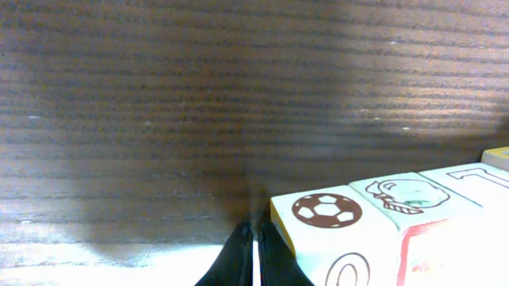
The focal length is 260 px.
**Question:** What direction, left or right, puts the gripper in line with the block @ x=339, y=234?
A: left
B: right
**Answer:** B: right

